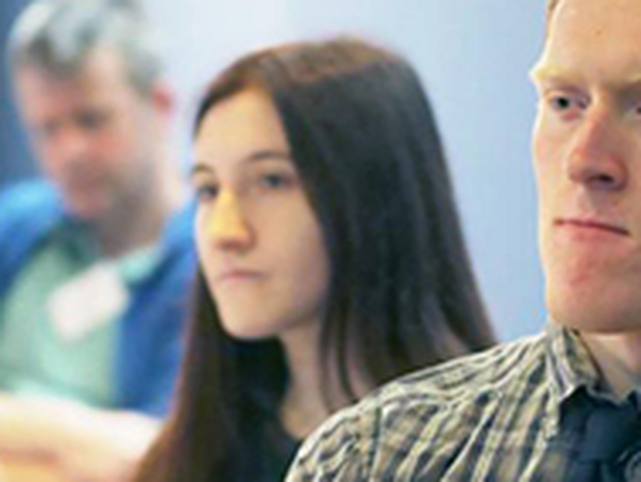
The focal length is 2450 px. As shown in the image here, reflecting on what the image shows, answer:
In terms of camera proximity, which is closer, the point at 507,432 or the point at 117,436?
the point at 507,432

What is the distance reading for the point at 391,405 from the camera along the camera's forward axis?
183 cm

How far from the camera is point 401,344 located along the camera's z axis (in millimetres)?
2764

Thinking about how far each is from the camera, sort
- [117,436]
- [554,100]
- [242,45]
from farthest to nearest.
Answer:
[242,45] → [117,436] → [554,100]

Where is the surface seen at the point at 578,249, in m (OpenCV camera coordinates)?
(0.17, 0.01, 1.65)

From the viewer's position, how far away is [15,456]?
4.61 meters

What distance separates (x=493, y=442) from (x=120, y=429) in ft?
9.41

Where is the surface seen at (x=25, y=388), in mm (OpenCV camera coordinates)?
(-607, 304, 5040)

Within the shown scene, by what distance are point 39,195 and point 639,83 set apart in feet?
12.4

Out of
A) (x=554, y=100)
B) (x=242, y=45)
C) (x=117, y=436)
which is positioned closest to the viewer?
(x=554, y=100)

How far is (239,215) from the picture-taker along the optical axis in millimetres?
2769

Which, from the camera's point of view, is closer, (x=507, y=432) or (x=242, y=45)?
(x=507, y=432)

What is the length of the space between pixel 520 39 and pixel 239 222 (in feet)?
17.3

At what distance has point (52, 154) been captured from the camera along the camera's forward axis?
513cm

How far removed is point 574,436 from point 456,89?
6.38 m

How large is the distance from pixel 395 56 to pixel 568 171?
124 cm

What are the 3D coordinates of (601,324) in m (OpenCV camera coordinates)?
(0.19, 0.06, 1.66)

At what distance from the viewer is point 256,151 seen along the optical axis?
280cm

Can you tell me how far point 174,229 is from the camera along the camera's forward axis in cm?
468

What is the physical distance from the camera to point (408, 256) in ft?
9.16

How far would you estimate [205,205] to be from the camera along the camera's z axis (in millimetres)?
2836

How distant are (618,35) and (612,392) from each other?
0.84ft
